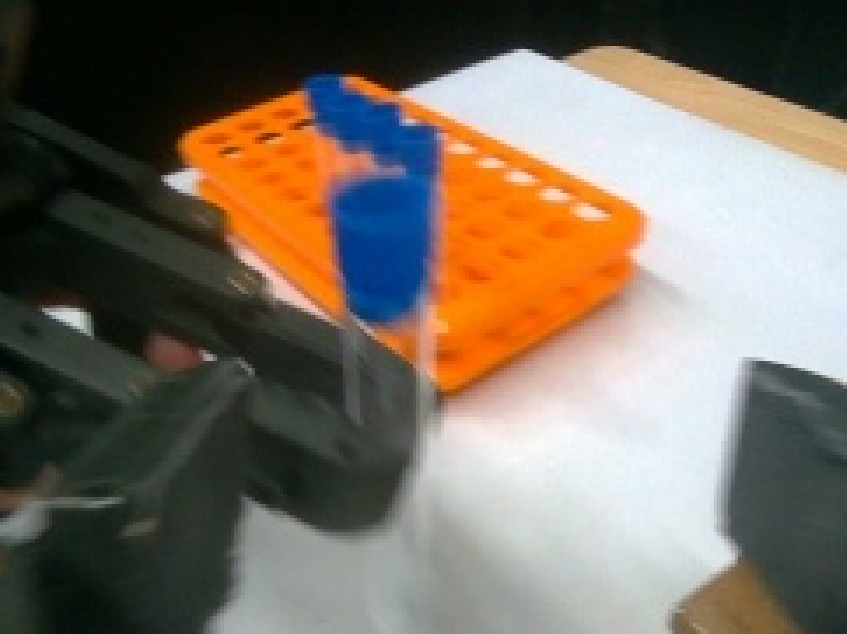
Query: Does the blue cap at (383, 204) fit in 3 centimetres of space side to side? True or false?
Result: True.
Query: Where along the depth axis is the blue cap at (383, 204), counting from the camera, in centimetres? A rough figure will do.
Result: Roughly 11 centimetres.
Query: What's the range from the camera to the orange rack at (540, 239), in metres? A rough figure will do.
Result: Roughly 0.32 metres.
